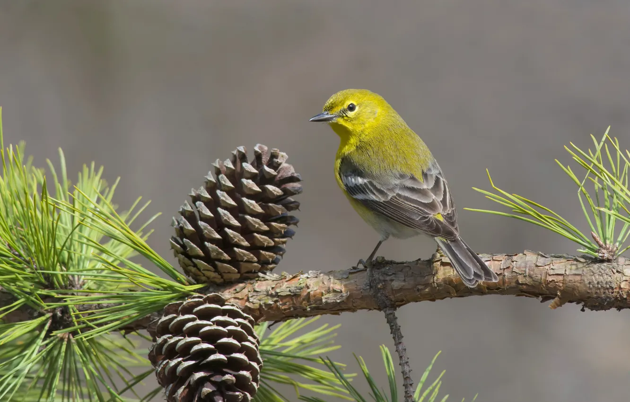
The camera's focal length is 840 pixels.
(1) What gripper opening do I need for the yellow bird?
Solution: 0.047 metres
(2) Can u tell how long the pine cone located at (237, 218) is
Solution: 0.058 metres
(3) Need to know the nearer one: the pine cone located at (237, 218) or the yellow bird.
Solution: The pine cone
